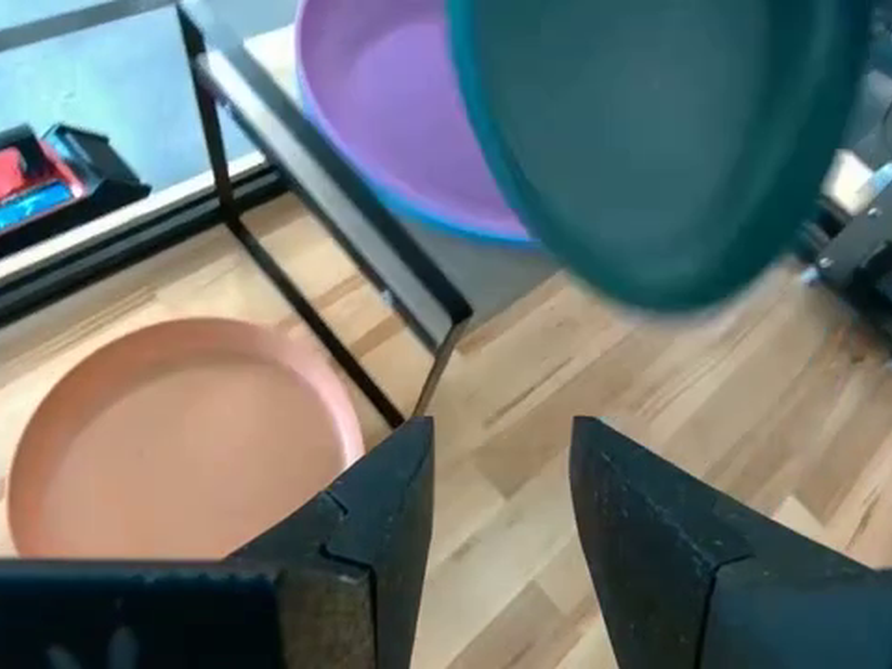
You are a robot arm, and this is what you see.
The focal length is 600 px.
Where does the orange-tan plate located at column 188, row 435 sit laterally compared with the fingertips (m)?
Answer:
Close to 0.171 m to the left.
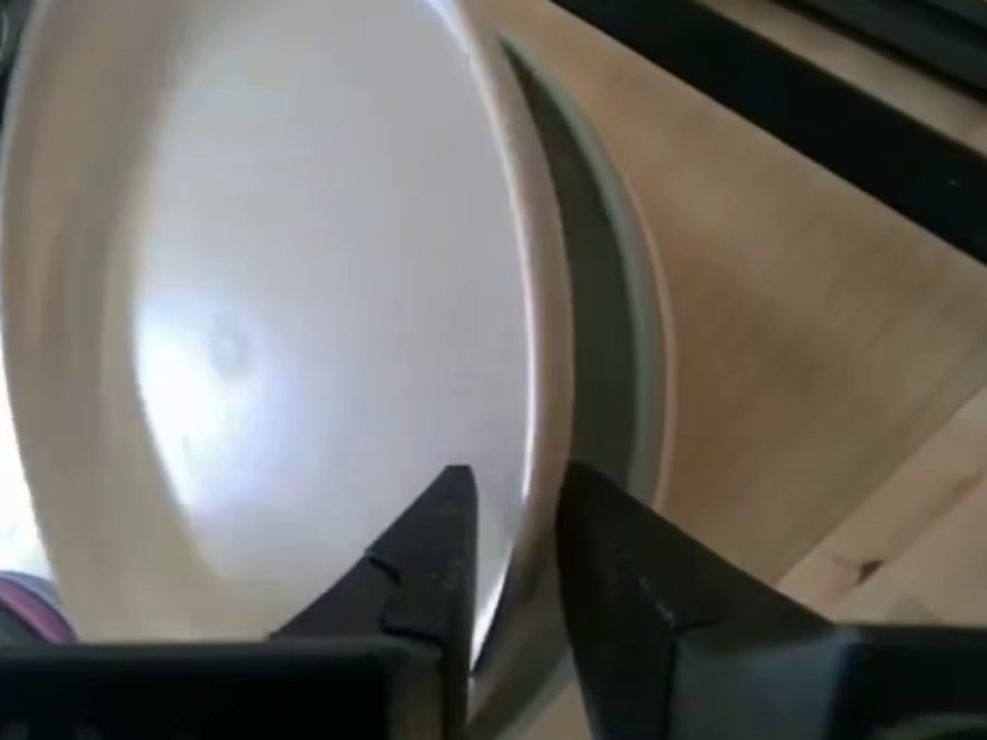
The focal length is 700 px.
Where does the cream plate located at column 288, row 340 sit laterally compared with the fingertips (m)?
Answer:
Close to 0.045 m to the left.
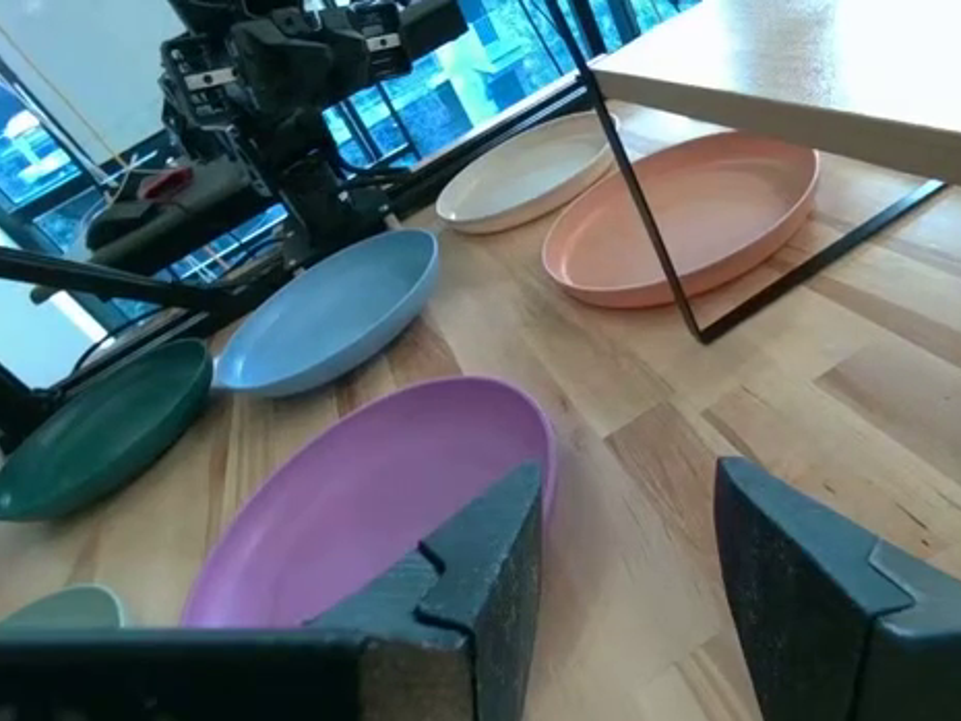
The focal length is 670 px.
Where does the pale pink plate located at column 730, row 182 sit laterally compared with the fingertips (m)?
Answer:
Close to 0.103 m to the right.
